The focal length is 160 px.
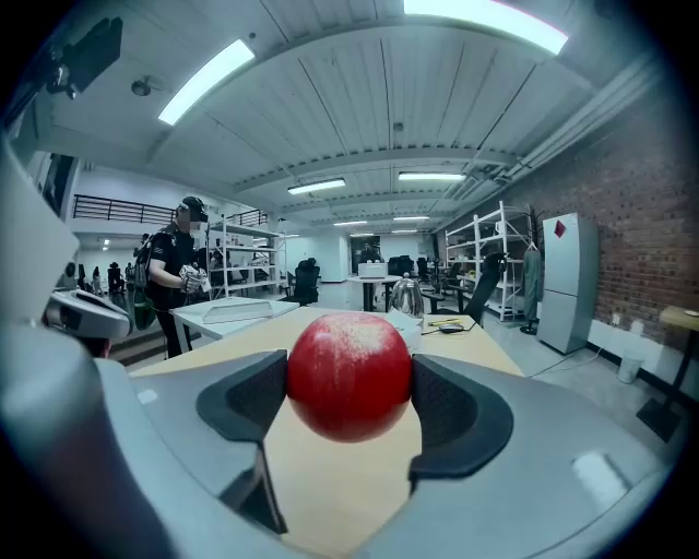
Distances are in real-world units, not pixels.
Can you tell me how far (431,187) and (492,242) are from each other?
6.366 ft

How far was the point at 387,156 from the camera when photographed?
2.297 meters

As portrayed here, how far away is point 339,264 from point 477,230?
13.674 ft

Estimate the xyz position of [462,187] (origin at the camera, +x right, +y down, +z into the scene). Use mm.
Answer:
(2454, -1924, 2996)

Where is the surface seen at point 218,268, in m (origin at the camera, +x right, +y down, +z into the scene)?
(-2.627, -0.125, 2.775)

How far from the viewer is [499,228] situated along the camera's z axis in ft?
7.416

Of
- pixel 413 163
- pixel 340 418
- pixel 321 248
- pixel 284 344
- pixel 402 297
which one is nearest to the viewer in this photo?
pixel 340 418

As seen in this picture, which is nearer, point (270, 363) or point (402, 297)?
point (270, 363)

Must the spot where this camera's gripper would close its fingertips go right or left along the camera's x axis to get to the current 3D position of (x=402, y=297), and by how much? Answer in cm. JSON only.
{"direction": "right", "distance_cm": 21.0}

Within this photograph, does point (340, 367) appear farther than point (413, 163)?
No

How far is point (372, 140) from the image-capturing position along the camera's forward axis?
2.077m

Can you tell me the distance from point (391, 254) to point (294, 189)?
3.763m

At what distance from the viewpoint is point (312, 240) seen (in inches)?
232.04

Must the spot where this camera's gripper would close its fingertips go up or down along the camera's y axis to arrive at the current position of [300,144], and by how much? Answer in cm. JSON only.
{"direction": "up", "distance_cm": 204.0}

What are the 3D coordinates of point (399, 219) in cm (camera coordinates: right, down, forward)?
(158.4, -179.9, 520.3)

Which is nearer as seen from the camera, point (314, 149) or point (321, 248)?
point (314, 149)

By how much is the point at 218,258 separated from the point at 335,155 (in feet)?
10.089

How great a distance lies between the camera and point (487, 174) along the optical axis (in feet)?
7.876

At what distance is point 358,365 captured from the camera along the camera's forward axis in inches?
2.60

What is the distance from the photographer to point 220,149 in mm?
1783

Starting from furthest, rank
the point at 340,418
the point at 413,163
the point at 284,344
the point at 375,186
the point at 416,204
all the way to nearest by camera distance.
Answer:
the point at 416,204 > the point at 375,186 > the point at 413,163 > the point at 284,344 > the point at 340,418

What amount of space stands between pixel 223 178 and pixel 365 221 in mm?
4131

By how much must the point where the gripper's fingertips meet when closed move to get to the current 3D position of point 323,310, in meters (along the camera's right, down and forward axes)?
(-0.159, 0.168, 0.876)

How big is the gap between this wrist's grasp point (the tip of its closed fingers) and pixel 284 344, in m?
0.543

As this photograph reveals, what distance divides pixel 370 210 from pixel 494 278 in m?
4.542

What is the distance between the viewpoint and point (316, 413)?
67 mm

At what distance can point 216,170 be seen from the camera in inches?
91.41
